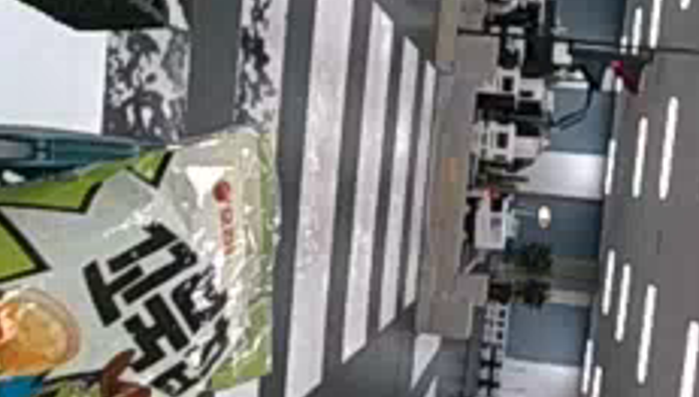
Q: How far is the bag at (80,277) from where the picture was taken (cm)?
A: 28.9
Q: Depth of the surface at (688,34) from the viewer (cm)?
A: 740.5
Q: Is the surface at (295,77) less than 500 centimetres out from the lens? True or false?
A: True
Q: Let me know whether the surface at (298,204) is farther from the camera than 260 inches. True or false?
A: False
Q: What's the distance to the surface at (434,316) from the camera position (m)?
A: 6.659
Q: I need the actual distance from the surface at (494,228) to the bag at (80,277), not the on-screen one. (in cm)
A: 899.2
